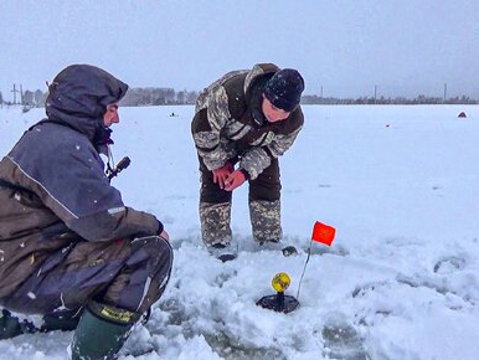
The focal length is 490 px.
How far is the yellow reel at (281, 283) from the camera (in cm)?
273.0
